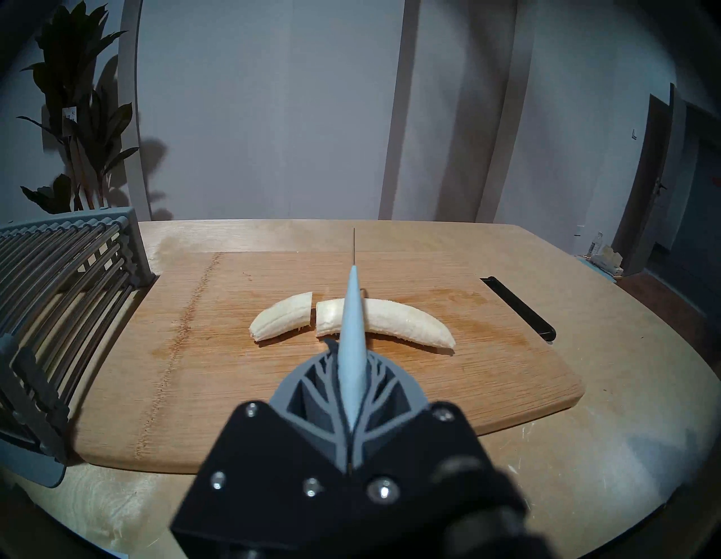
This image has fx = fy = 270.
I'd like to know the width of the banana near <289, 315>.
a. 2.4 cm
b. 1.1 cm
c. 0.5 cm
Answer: a. 2.4 cm
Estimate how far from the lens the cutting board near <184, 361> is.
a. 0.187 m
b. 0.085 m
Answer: a. 0.187 m
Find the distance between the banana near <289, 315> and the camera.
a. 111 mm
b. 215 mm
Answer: b. 215 mm
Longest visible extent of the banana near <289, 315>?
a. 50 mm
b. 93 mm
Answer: a. 50 mm
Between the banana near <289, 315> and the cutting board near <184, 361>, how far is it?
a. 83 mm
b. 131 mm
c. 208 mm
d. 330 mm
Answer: a. 83 mm
